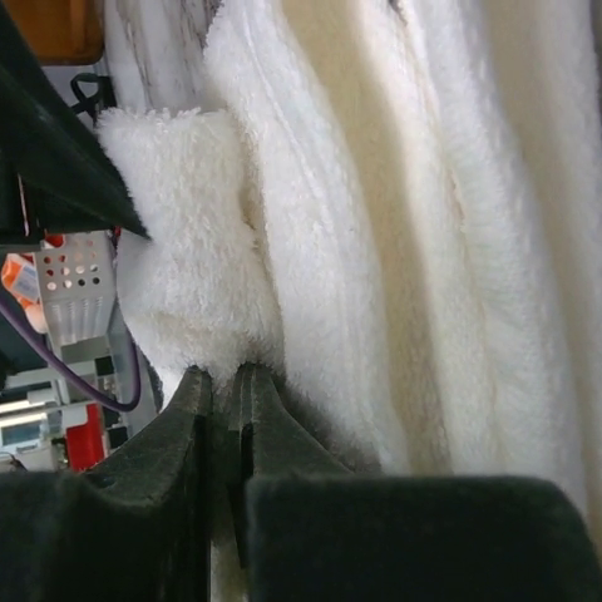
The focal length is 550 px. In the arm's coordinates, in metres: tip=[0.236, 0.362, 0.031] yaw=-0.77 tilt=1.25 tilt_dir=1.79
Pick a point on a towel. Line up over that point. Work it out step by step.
Towel: pixel (424, 201)
Where the gripper would land: (301, 359)
Offset right in the picture ≈ 0.061 m
Offset up in the picture ≈ 0.054 m
Picture right, in the arm's axes = (cos(yaw), sin(yaw)) = (cos(-0.77), sin(-0.77)) = (0.718, -0.696)
Picture up, in the arm's axes = (-sin(yaw), cos(yaw)) = (0.696, 0.718)
Move = offset right × picture right + offset up × picture up = 0.061 × (0.718, -0.696) + 0.054 × (0.696, 0.718) = (0.081, -0.004) m
Goal = tip + move = (0.236, 0.362) + (0.081, -0.004) = (0.317, 0.358) m
Distance to move = √(0.081² + (-0.004)²) = 0.081 m
Already lined up (within 0.02 m)? 0.081 ≥ 0.02, so no
